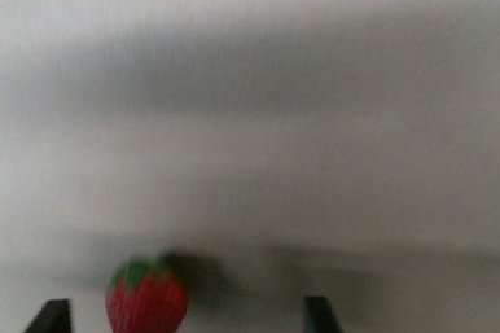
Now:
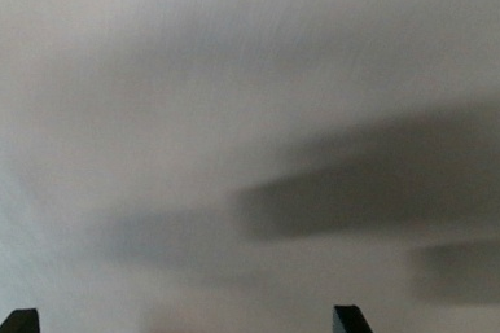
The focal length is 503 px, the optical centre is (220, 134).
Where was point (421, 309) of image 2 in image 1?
[397, 306]
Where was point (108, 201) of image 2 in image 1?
[90, 129]
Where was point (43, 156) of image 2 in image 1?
[30, 64]
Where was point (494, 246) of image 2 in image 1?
[492, 256]
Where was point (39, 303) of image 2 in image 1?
out of view
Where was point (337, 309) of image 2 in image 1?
on the gripper
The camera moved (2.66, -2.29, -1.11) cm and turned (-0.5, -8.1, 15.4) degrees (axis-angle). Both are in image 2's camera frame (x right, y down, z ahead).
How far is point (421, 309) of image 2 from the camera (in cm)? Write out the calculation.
Same point in image 1: (397, 306)
Lens distortion: small
Without the rotation = (397, 306) rotated by (0.5, 8.1, -15.4) degrees = (523, 246)
Shift in x = 523 - 421 = 102 px
Pixels from centre = 523 - 220 = 303 px
Depth = (focal length · move right - pixels from centre · move ahead) / shift = (503 · 2.66 - 303 · (-1.11)) / 102 = (1337.98 - (-336.33)) / 102 = 1674.31 / 102 = 16.4 cm
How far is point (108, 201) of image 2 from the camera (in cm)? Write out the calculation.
Same point in image 1: (90, 129)
Lens distortion: small
Without the rotation = (90, 129) rotated by (0.5, 8.1, -15.4) degrees = (165, 149)
Shift in x = 165 - 108 = 57 px
Pixels from centre = 165 - 220 = -55 px
Depth = (focal length · move right - pixels from centre · move ahead) / shift = (503 · 2.66 - (-55) · (-1.11)) / 57 = (1337.98 - 61.05) / 57 = 1276.93 / 57 = 22.4 cm
